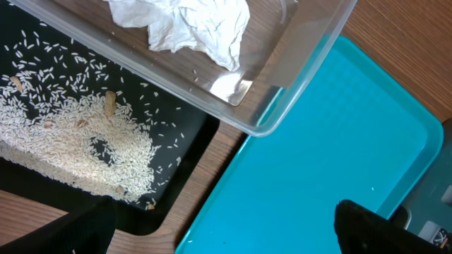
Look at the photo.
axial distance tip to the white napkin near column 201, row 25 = 21.7 cm
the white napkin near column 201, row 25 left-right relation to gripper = left
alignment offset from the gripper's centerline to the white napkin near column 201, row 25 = left by 2.8 cm; up by 6.3 cm
